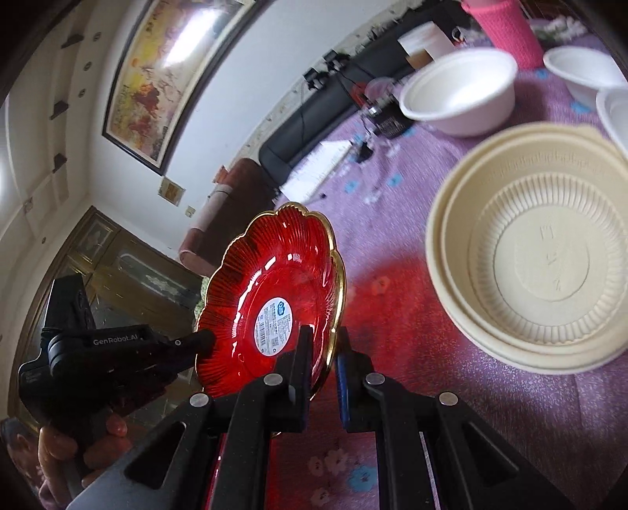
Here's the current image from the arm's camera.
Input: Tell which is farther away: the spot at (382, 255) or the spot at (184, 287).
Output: the spot at (184, 287)
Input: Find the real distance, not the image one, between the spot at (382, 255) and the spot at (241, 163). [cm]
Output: 177.3 cm
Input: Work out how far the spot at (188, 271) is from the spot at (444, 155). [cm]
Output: 348.7 cm
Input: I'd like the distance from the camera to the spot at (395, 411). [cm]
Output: 6.1 cm
